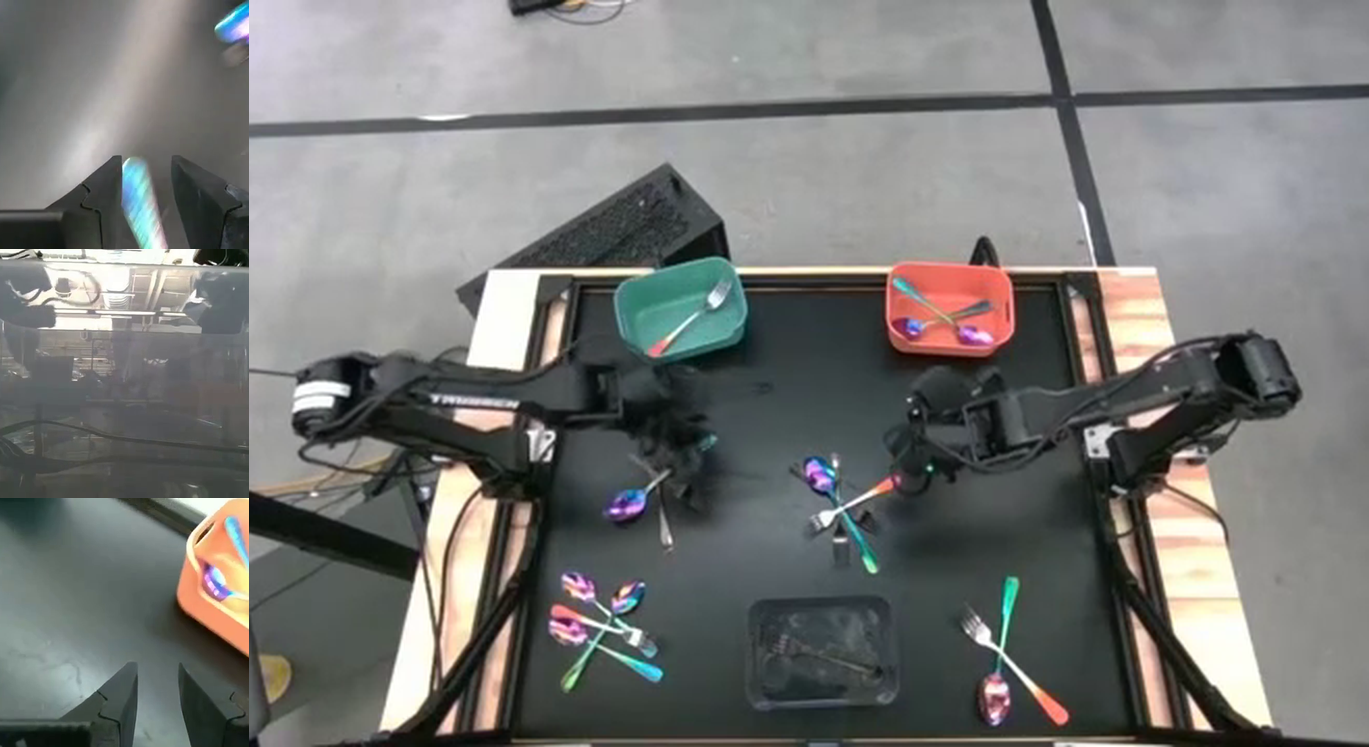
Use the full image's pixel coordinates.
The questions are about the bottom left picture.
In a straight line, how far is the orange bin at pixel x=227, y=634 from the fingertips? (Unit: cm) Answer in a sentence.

The orange bin at pixel x=227, y=634 lies roughly 16.4 cm from the fingertips.

